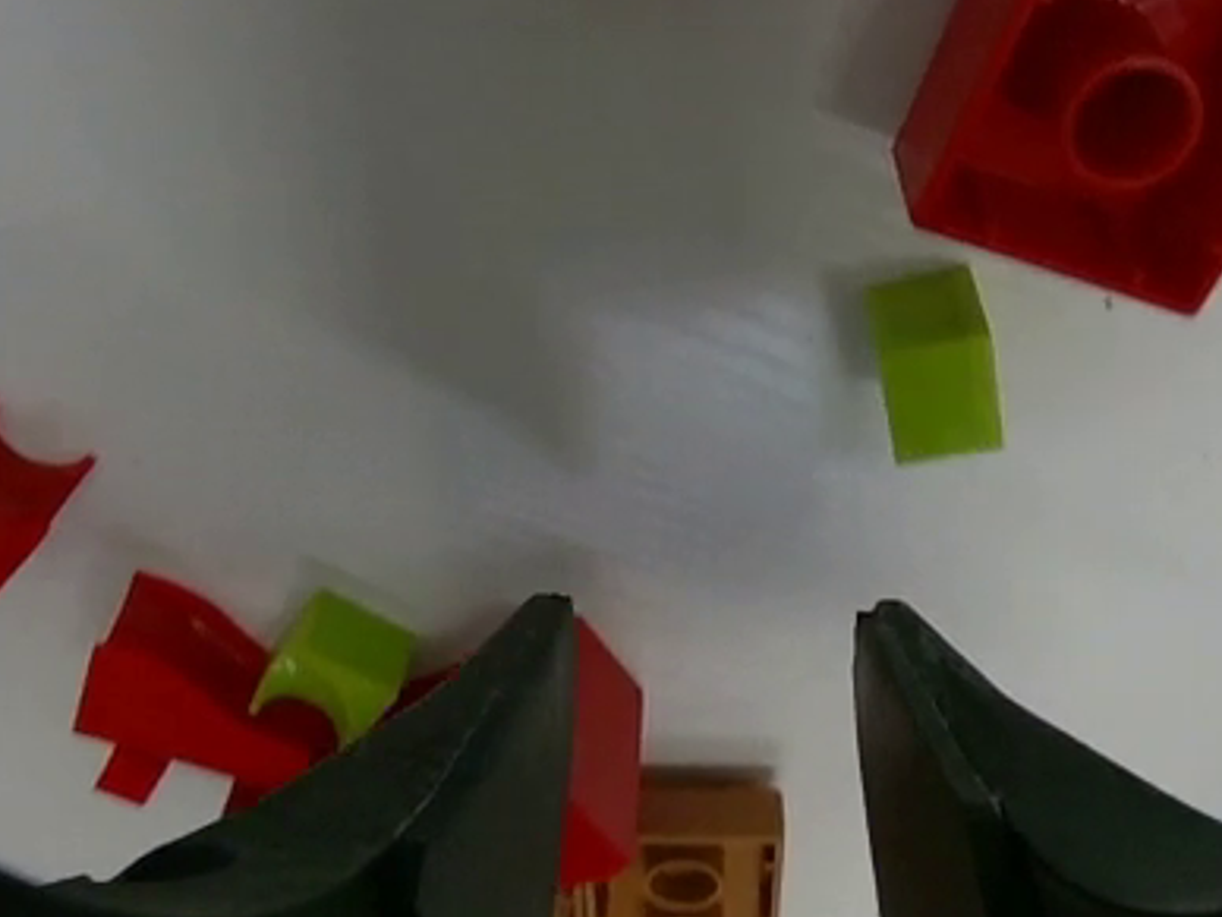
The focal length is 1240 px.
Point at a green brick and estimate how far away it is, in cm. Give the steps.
Position in the image: (930, 363)
Opposite edges: (915, 268), (952, 454)
Apparent span = √((952 - 915)² + (454 - 268)²) = 190 px
Real span ≈ 2.2 cm
Depth = focal length × real span / apparent span = 1240 × 2.2 / 190 = 14.4 cm
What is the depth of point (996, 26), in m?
0.110
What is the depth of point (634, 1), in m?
0.128
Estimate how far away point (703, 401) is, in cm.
15.8
